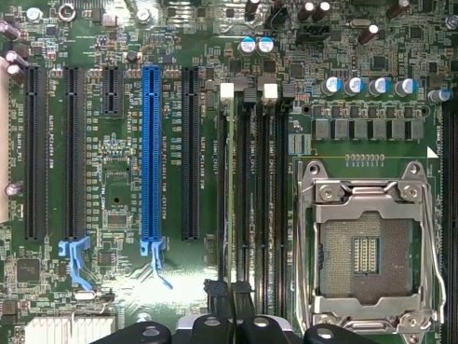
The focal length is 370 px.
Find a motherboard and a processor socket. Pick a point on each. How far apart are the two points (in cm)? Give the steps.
Motherboard: at (156, 146), depth ≈ 19.7 cm
Processor socket: at (371, 268), depth ≈ 20.1 cm
Offset across the image ≈ 13.6 cm
Depth offset = 20.1 - 19.7 = 0.4 cm
Straight-line distance = √(offset across the image² + depth offset²) = √(13.6² + 0.4²) = 13.6 cm
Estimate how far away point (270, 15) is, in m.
0.195
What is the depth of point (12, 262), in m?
0.198
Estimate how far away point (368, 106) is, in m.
0.204
